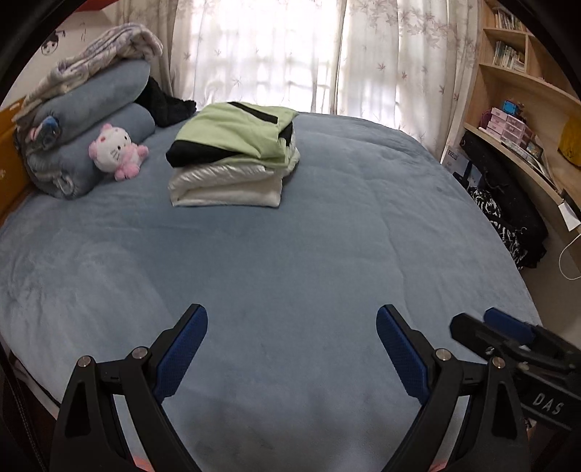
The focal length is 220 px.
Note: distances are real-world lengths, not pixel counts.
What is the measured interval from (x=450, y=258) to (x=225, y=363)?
519 millimetres

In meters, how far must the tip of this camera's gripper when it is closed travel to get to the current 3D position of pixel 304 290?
0.23

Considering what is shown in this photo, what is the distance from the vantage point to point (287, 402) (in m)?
0.23

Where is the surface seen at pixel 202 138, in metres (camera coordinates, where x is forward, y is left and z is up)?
(0.423, 0.189, 0.237)

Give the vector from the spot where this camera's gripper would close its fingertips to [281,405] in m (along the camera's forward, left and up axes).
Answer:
(0.092, 0.009, -0.159)

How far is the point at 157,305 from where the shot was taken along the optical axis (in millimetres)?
304

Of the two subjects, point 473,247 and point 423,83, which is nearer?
point 473,247

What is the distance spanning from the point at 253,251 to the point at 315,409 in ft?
0.93

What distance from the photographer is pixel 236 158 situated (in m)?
0.43

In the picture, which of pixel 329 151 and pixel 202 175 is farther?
pixel 329 151

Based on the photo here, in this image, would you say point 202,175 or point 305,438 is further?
point 202,175

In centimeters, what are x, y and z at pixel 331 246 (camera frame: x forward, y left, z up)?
(43.2, -8.3, -0.1)

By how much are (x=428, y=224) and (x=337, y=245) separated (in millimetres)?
301

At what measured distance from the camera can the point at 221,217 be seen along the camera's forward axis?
47.3 centimetres

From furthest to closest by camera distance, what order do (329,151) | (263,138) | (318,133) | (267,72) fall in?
(267,72) > (318,133) > (329,151) > (263,138)

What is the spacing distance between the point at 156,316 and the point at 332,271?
30.5 centimetres

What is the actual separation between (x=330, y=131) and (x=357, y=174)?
40.6 cm

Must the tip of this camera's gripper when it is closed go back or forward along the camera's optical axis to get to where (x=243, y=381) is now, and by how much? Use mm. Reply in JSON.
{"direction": "forward", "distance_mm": 111}

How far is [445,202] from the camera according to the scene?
61.3cm

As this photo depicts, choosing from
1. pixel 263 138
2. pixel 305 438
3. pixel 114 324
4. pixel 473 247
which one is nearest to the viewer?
pixel 305 438

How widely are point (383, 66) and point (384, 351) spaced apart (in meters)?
1.43

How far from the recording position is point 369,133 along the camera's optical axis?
3.186 ft

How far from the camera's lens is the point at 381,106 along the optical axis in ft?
3.66

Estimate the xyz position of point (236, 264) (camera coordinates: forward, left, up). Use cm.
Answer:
(38.2, 9.3, -3.2)

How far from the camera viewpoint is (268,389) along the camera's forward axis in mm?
237

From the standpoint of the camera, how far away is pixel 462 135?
3.101 feet

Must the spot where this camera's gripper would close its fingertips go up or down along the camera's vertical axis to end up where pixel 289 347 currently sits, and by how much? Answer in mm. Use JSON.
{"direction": "down", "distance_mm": 103}
